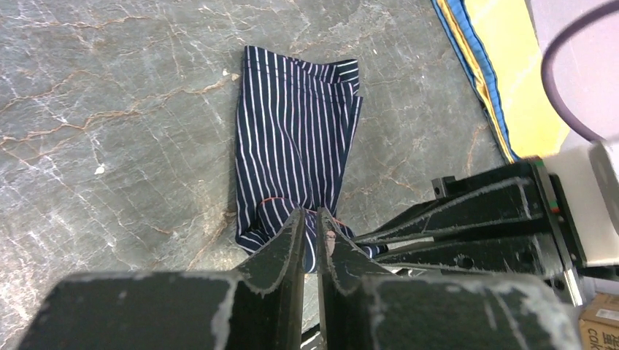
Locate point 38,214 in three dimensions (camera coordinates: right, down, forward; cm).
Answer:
(-14.7, 2.0, 16.7)

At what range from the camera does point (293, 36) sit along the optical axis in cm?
27.0

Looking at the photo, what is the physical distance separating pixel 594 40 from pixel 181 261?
739mm

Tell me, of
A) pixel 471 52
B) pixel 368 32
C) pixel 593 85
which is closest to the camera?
pixel 368 32

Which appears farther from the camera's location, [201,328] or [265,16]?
[265,16]

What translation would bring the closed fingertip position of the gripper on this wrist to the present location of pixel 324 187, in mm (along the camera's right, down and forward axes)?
(11, -9, 119)

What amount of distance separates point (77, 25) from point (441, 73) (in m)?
0.37

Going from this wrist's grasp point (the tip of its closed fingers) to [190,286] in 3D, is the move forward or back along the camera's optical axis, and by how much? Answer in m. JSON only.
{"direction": "back", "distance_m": 0.116}

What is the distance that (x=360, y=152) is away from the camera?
30.4 cm

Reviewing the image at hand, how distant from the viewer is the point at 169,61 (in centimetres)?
21.1

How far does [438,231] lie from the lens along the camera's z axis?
19.3cm

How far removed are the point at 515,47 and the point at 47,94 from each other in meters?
0.59

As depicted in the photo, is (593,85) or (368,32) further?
(593,85)

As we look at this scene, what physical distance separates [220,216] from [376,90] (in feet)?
0.66

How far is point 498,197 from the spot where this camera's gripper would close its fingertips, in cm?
10.4

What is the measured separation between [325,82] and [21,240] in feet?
0.76

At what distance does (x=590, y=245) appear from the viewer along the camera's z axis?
15.7 cm

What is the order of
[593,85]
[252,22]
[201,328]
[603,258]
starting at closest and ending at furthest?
[201,328], [603,258], [252,22], [593,85]

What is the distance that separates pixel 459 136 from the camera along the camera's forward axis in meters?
0.41

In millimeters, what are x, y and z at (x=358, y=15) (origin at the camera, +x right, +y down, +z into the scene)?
(44, -162, 316)

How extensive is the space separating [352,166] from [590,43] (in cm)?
57.2

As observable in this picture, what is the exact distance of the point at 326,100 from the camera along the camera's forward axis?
0.918 ft

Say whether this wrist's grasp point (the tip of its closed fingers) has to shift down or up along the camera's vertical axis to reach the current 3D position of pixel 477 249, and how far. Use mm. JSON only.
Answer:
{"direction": "down", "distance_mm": 24}

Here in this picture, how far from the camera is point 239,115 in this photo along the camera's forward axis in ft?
0.77

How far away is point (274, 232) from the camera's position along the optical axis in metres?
0.22

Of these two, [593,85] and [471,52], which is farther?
[593,85]

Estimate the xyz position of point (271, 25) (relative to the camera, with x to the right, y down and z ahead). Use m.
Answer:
(-0.035, -0.124, 0.258)
